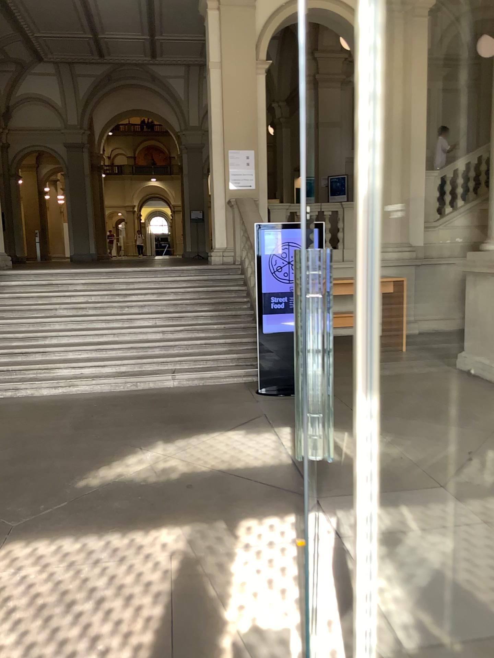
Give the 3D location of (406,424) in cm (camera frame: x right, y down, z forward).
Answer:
(137, 88, 468)

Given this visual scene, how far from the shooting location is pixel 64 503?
3.38m

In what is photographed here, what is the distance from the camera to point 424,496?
335 cm

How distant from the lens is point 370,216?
5.30 feet

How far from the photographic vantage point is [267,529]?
9.87ft

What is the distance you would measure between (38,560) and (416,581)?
6.05 ft

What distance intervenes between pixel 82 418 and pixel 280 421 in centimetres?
181

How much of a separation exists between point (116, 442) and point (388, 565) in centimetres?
249

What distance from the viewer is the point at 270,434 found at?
15.0 ft

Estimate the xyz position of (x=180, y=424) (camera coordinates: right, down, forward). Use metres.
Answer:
(-0.58, 0.91, 4.84)

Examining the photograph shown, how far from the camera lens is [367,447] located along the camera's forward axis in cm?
165

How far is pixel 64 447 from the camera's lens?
432 cm

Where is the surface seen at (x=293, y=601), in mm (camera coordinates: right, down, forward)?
(207, 1221, 2383)

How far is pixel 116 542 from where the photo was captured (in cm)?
291

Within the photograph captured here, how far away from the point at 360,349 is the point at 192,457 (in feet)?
8.94

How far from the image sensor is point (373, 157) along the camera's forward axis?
1607 mm

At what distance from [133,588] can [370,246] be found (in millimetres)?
1914

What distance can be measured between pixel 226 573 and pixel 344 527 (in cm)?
78
